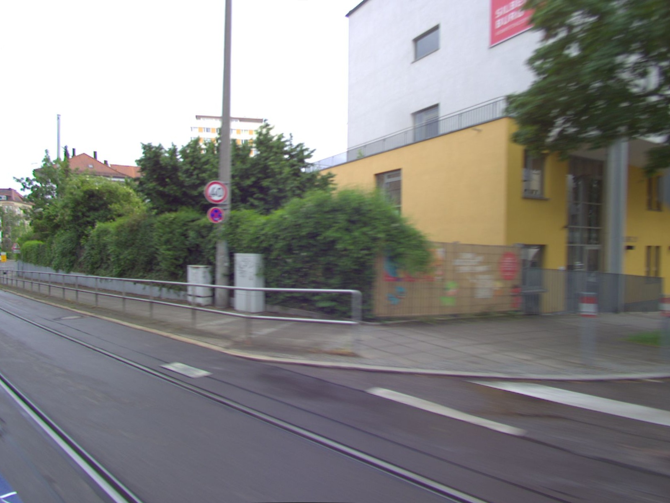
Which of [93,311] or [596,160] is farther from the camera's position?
[596,160]

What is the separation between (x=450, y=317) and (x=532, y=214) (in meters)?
7.69

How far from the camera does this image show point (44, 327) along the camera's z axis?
8593mm

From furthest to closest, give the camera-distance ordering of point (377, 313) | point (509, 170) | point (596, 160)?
point (596, 160)
point (509, 170)
point (377, 313)

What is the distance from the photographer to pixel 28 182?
89.8ft

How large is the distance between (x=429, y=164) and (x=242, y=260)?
32.6 ft

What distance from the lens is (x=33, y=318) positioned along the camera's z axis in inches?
384

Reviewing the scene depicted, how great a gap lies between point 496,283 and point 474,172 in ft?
20.4

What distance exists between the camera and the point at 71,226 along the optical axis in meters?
23.4

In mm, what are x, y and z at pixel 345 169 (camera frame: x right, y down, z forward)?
(507, -4193, 22201)

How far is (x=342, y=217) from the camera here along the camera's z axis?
867 centimetres

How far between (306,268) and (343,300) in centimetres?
110

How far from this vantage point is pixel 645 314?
13952 millimetres

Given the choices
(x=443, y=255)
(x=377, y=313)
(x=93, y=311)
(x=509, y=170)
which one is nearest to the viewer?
(x=377, y=313)

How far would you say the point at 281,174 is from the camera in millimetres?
11818

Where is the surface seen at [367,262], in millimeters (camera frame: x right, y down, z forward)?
(645, 212, 8412)

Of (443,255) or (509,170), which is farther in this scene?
(509,170)

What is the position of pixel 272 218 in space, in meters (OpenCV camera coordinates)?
(-1.56, -0.80, 10.27)

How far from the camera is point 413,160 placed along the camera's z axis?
17966 millimetres

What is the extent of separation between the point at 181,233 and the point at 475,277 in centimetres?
852

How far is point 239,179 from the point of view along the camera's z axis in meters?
13.3

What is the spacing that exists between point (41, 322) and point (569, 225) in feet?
56.9

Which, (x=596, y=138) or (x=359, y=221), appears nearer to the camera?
(x=359, y=221)
